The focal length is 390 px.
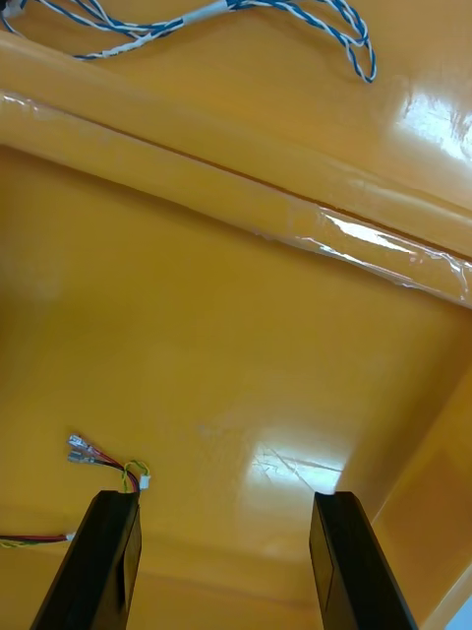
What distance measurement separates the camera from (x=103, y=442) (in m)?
0.243

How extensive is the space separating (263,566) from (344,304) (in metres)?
0.212

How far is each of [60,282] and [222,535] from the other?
8.16 inches

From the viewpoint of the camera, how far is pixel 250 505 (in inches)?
10.50

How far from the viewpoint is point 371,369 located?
232 millimetres

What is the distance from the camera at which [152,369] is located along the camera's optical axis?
8.89 inches

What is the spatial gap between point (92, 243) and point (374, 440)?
0.209 m

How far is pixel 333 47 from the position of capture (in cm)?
17.1

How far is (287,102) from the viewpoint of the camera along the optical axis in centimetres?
17.8

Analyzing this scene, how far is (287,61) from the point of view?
172mm

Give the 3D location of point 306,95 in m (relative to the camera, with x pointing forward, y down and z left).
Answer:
(0.178, -0.101, -0.036)

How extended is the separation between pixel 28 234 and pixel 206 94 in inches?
4.37

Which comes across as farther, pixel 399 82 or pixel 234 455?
pixel 234 455

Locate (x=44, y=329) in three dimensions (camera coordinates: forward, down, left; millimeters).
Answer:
(214, 8, 101)

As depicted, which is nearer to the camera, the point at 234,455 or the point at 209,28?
the point at 209,28

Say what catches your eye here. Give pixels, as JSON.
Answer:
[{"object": "red-yellow cable", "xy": [97, 458]}]

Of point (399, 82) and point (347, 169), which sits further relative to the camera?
point (399, 82)

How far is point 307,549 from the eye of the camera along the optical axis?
0.285 meters
